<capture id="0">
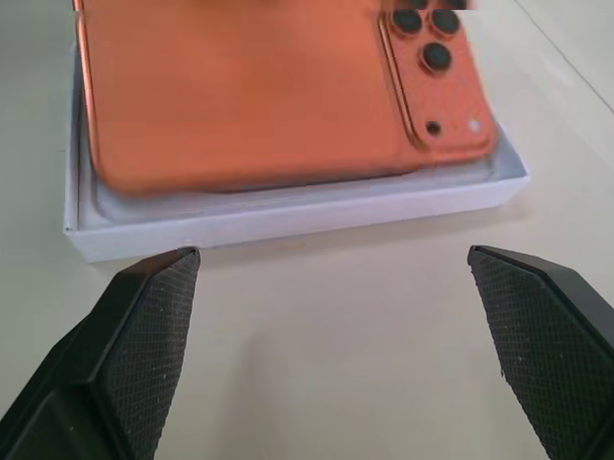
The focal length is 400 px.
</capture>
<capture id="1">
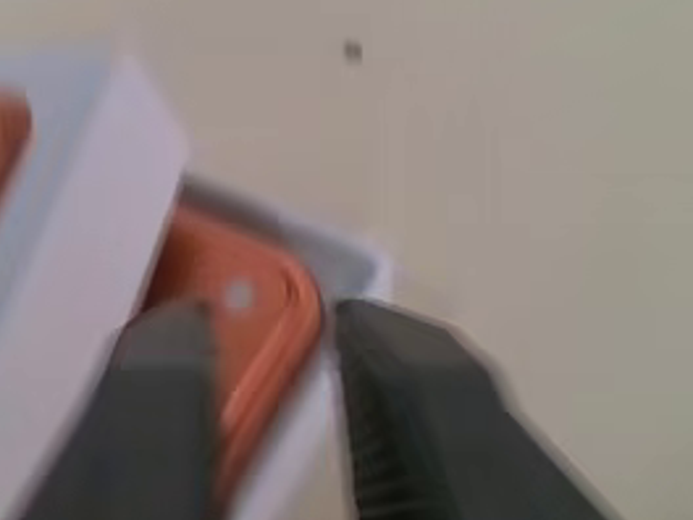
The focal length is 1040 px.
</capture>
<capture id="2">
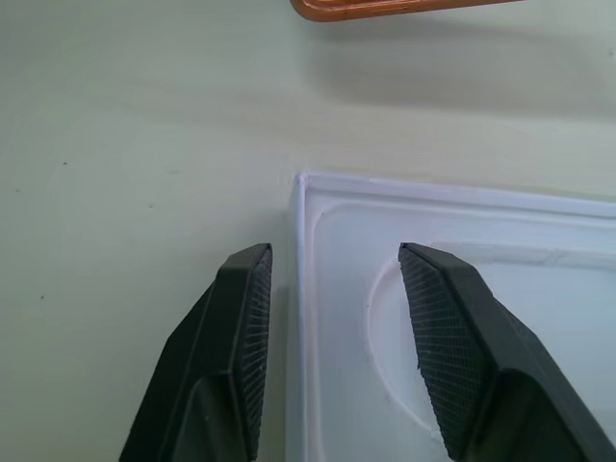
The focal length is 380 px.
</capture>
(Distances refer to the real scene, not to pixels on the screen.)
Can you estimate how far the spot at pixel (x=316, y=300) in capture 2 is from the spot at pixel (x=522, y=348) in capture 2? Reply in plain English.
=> ~5.9cm
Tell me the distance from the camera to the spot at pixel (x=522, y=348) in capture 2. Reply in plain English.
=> 6.0cm.
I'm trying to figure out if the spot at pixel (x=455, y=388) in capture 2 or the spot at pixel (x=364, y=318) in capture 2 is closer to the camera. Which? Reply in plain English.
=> That's the spot at pixel (x=455, y=388) in capture 2.
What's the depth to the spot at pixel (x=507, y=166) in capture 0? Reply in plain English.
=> The spot at pixel (x=507, y=166) in capture 0 sits about 19.4cm away.
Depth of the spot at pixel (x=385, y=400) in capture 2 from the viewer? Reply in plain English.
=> The depth is 10.0cm.
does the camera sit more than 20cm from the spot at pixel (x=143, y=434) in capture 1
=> no
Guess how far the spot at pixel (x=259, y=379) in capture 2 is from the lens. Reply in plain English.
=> About 7.3cm.
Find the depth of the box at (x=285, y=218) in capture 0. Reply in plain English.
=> 15.2cm from the camera.
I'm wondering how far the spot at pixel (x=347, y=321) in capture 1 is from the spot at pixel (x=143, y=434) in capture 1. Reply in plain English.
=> Roughly 2.7cm.
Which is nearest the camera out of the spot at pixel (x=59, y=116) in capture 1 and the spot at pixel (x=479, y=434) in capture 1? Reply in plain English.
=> The spot at pixel (x=479, y=434) in capture 1 sits closer.
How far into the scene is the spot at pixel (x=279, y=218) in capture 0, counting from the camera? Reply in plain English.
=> It's about 15.1cm away.
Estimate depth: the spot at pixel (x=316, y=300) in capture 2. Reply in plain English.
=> That's 11.0cm.
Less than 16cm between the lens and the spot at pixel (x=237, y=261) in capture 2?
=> yes
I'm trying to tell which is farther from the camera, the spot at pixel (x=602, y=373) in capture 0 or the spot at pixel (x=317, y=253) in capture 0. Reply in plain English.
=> The spot at pixel (x=317, y=253) in capture 0 is farther.
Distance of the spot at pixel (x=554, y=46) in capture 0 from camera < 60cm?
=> yes
